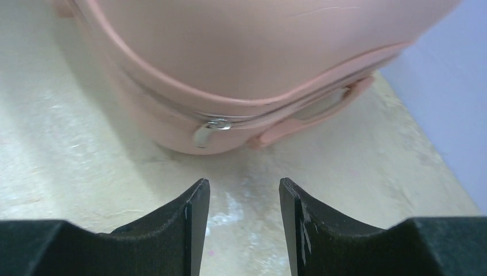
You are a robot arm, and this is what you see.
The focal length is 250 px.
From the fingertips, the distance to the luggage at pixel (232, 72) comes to 7.4 cm.
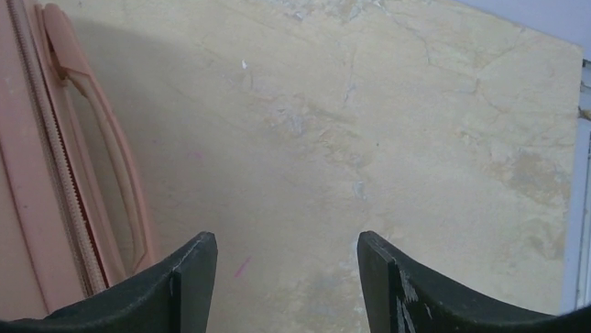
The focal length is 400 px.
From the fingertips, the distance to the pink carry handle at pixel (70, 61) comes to 21.1 cm.
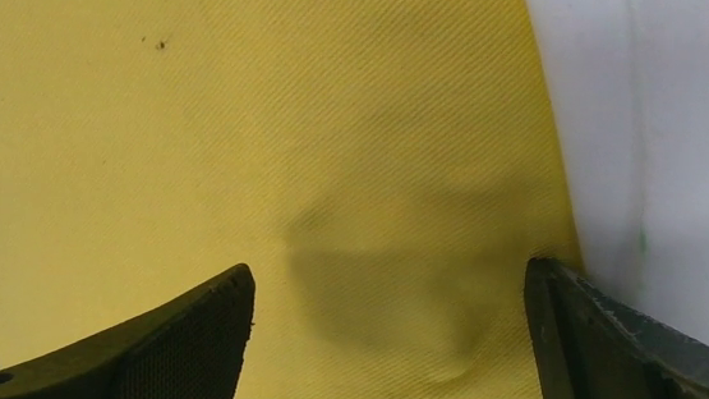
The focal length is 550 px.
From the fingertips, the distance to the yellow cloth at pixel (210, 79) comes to 7.0 cm.
